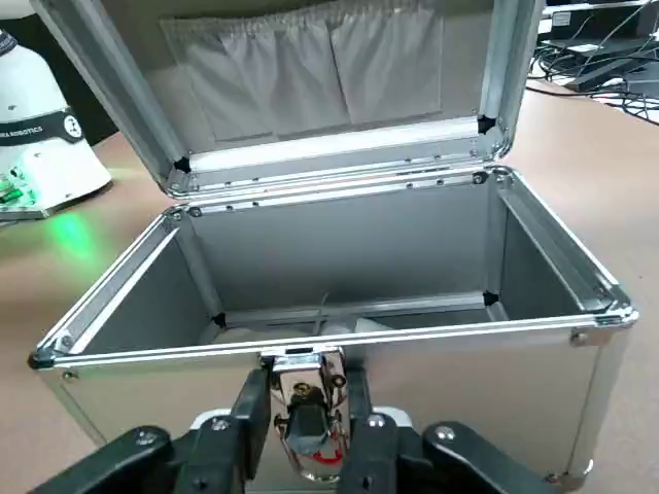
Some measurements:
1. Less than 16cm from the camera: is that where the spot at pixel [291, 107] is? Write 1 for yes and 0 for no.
0
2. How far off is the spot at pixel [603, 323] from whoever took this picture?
13.8cm
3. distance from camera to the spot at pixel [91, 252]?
52.6cm
